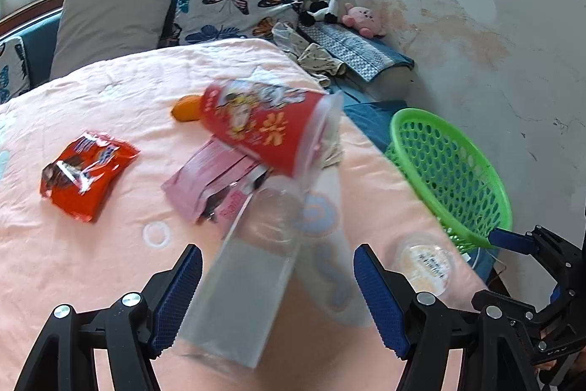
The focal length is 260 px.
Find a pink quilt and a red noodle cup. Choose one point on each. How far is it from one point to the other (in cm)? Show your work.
Pink quilt: pixel (324, 380), depth: about 15.1 cm
Red noodle cup: pixel (284, 127), depth: about 18.6 cm
Difference in the image plane: about 19.2 cm
Depth difference = 18.6 - 15.1 = 3.5 cm
Total distance = sqrt(difference in the image plane^2 + depth difference^2) = sqrt(19.2^2 + 3.5^2) = 19.5 cm
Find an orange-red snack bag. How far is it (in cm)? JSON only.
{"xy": [76, 182], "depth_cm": 20.0}
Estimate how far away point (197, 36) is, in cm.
93.9
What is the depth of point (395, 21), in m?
0.939
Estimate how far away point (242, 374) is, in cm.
14.8
